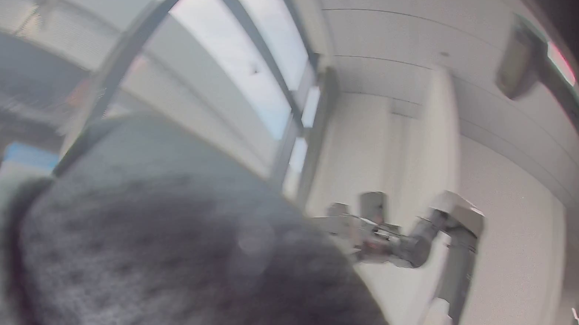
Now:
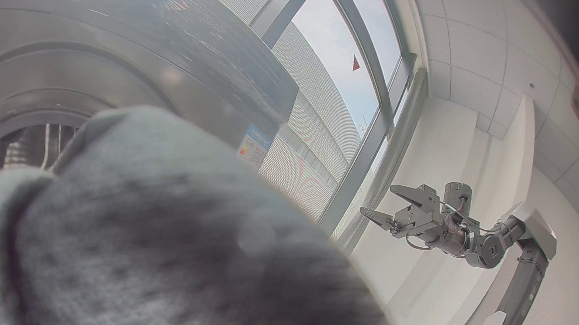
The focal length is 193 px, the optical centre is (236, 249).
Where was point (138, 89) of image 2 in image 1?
out of view
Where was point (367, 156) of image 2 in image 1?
[286, 161]
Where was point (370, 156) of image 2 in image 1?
[290, 161]
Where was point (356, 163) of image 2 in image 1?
[277, 170]
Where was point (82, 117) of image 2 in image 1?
out of view
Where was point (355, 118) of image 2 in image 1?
[267, 124]
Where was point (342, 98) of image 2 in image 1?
[248, 104]
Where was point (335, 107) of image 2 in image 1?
[240, 114]
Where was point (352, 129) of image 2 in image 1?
[266, 136]
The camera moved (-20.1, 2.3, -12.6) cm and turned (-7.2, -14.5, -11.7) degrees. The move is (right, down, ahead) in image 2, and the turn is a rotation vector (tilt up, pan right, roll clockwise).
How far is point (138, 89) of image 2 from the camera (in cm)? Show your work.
Same point in image 1: out of view, so can't triangulate
Estimated depth: about 15.4 cm
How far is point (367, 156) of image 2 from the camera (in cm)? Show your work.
Same point in image 1: (286, 161)
Lens distortion: too large to triangulate
Estimated depth: about 148.7 cm
